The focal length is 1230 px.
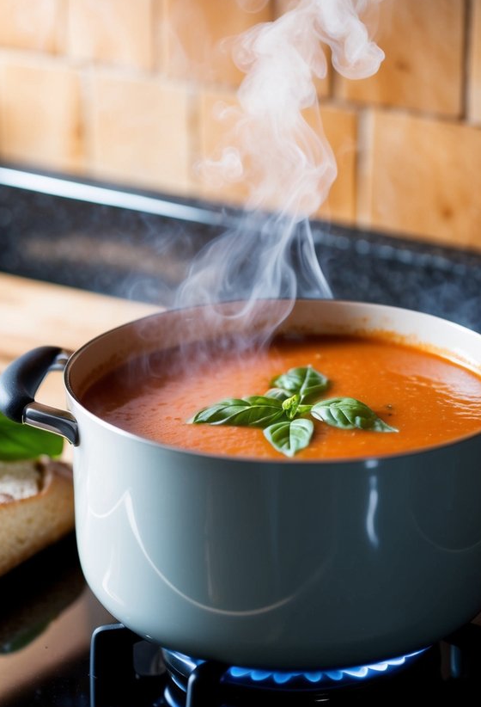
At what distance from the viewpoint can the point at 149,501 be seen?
2.46 feet

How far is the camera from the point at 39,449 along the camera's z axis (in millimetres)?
1082

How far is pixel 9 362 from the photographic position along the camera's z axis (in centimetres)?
138

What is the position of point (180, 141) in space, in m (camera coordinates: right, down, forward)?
(-0.07, -0.26, 1.52)

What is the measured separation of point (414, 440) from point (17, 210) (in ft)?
3.07

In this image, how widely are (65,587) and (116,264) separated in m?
0.60

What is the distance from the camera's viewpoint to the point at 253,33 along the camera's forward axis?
1.40 meters

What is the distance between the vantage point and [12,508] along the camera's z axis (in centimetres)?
104

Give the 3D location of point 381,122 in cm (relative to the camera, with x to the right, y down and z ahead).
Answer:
(16, -25, 135)

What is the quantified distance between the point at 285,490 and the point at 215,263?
30.9 inches

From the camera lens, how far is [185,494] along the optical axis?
0.73m

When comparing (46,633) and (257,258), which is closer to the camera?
(46,633)

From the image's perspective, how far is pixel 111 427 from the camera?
2.48 ft

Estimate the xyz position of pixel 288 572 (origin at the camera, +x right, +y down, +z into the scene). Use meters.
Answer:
(0.03, 0.13, 0.73)

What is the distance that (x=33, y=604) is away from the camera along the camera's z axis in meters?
1.02

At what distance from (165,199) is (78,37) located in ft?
0.79

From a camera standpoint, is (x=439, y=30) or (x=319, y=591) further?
(x=439, y=30)

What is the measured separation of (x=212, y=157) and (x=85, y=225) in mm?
193

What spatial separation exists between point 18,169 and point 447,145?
60 centimetres

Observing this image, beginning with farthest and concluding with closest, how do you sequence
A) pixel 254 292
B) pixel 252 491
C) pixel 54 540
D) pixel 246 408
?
pixel 254 292
pixel 54 540
pixel 246 408
pixel 252 491

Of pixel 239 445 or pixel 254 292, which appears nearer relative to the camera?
pixel 239 445

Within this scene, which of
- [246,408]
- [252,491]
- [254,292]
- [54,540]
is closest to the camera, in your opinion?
[252,491]

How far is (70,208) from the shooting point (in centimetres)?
157
